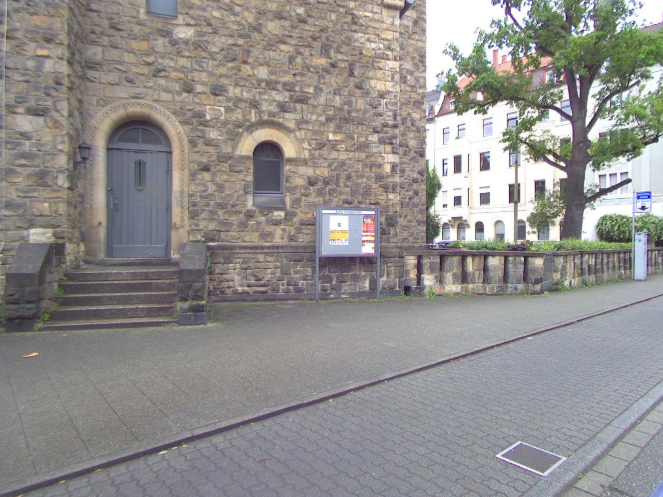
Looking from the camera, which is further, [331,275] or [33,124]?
[331,275]

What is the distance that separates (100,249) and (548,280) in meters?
10.9

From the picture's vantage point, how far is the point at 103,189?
8.73 m

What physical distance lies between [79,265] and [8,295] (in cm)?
205

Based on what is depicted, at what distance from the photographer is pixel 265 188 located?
11.1 meters

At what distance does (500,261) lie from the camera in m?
10.9

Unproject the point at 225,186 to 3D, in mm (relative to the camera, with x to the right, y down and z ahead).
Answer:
(-2215, -1261, 9185)

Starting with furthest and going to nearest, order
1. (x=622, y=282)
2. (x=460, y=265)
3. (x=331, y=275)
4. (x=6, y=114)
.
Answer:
(x=622, y=282)
(x=460, y=265)
(x=331, y=275)
(x=6, y=114)

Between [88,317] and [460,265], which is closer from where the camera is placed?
[88,317]

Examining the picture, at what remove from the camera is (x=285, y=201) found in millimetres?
9531

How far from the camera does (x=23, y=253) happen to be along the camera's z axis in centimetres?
653

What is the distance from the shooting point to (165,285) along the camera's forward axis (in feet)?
24.9

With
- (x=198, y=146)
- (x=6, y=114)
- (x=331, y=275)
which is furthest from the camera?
(x=331, y=275)

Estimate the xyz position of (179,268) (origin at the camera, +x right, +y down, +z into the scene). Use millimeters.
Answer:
(-2355, 296, 6848)

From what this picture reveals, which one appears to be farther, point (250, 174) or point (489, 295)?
point (489, 295)

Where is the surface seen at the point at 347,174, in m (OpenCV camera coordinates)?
(0.36, -1.61, 9.87)

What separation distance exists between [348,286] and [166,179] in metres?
4.43

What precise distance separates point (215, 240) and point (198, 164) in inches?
60.9

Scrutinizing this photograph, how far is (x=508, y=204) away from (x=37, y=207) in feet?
144

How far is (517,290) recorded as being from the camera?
1102 centimetres

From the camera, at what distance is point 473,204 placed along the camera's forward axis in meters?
47.7

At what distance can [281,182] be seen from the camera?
973 centimetres

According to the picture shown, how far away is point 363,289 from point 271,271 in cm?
212
